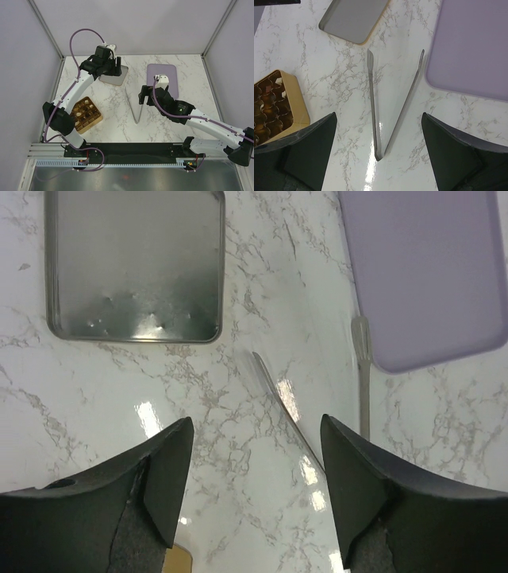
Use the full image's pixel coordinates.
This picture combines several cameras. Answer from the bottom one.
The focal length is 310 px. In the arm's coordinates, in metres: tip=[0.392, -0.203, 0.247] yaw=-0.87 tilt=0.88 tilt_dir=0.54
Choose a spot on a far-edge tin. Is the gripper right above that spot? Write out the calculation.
Far-edge tin: at (136, 263)
Where the gripper would land: (220, 396)
Error right in the picture ≈ -0.096 m
Error up in the picture ≈ 0.152 m
Picture right, in the arm's axes = (cos(yaw), sin(yaw)) = (cos(-0.87), sin(-0.87)) = (0.645, -0.764)
Picture up, in the arm's axes = (-sin(yaw), cos(yaw)) = (0.764, 0.645)
Move = error right × picture right + error up × picture up = -0.096 × (0.645, -0.764) + 0.152 × (0.764, 0.645) = (0.054, 0.171) m
Target = tip + move = (0.392, -0.203) + (0.054, 0.171) = (0.446, -0.032) m
Distance to move = √(0.054² + 0.171²) = 0.179 m
Lined up (within 0.02 m)? 0.179 ≥ 0.02, so no
